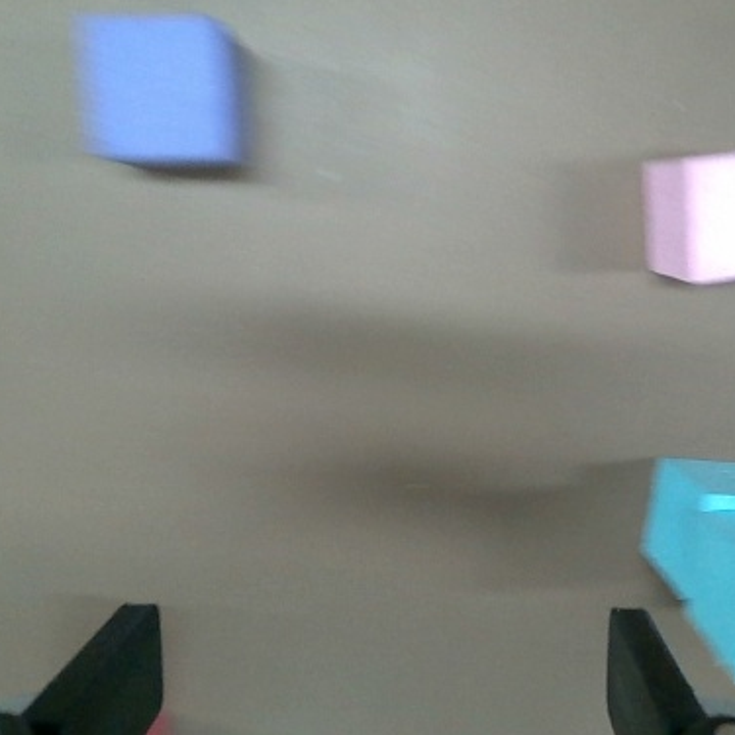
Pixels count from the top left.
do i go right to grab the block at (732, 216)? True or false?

True.

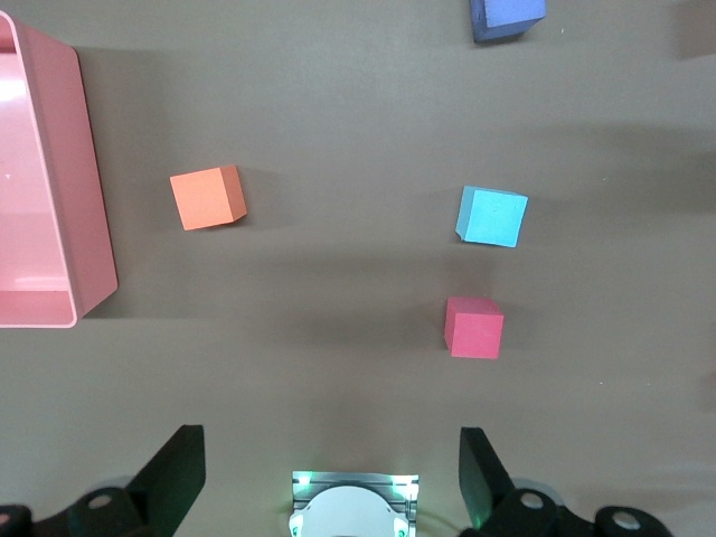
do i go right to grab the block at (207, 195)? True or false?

False.

